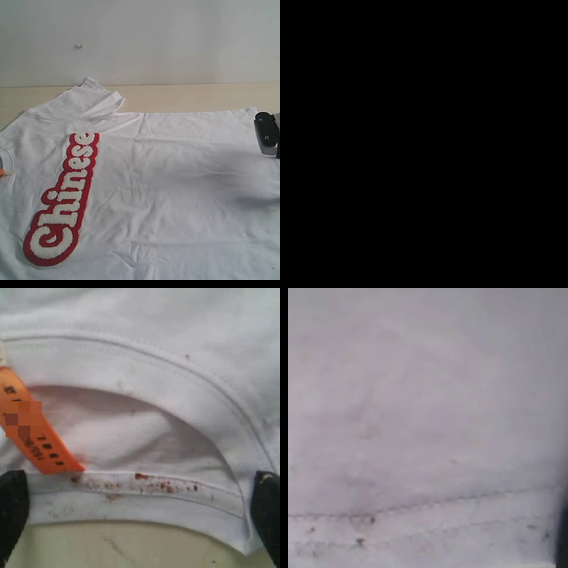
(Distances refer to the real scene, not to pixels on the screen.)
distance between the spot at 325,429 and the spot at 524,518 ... 51 millimeters
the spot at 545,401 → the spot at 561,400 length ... 3 millimeters
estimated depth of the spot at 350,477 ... 119 millimeters
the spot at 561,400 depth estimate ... 118 millimeters
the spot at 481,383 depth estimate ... 112 millimeters
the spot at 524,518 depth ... 130 millimeters
